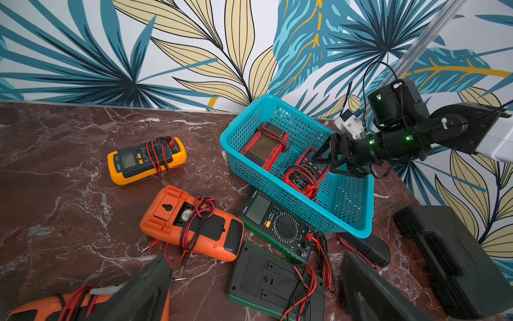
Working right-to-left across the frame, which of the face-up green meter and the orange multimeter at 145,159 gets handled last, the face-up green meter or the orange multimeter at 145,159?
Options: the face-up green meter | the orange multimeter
the orange multimeter
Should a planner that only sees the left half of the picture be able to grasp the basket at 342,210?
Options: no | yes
no
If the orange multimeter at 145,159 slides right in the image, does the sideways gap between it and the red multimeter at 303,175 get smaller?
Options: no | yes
yes
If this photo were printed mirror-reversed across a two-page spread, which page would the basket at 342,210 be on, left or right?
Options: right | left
left
